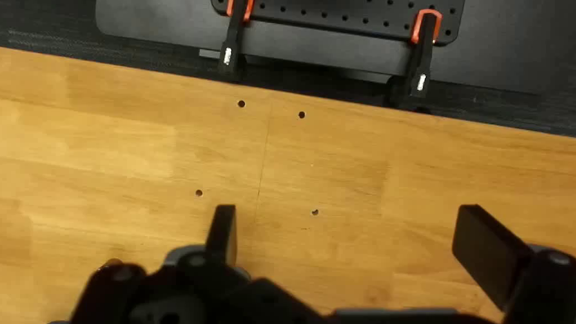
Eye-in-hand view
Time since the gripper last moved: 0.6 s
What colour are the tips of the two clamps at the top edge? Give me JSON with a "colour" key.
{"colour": "orange"}

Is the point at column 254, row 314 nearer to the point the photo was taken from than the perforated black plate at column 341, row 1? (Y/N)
Y

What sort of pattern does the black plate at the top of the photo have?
It is dotted with small round holes.

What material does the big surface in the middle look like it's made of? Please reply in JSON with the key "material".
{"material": "wood"}

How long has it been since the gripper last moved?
0.6 s

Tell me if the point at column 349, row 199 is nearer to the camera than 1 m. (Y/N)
Y

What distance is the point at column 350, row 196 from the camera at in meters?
0.549

